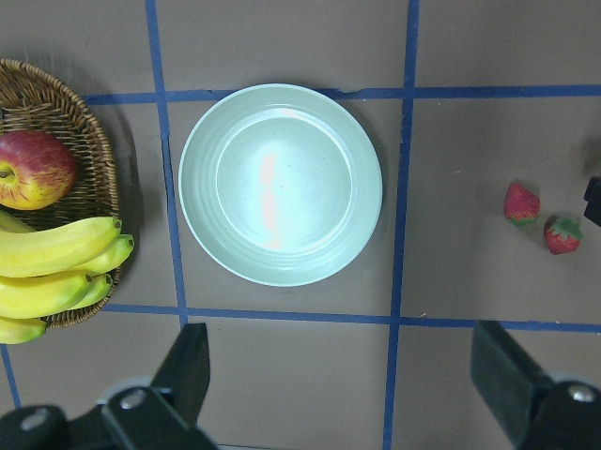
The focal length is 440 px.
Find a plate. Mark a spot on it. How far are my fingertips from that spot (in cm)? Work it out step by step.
Where the fingertips would meet: at (339, 330), depth ~ 15.9 cm
Plate: at (280, 177), depth ~ 43.6 cm
Forward = object depth - fingertip depth = 43.6 - 15.9 = 27.7 cm
Right of the fingertips ~ -3.9 cm
Down from the fingertips ~ -8.4 cm
Distance = sqrt(forward**2 + right**2 + down**2) = sqrt(27.7**2 + (-3.9)**2 + (-8.4)**2) = 29.2 cm
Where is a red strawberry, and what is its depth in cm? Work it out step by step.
Location: (522, 205)
Edge pixels: (506, 196), (536, 217)
Apparent span = sqrt((536 - 506)**2 + (217 - 196)**2) = 37 px
Actual span ~ 3.2 cm
Depth = focal length * actual span / apparent span = 440 * 3.2 / 37 = 38.1 cm
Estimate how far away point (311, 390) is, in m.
0.514
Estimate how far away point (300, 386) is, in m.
0.515
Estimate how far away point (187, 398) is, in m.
0.119
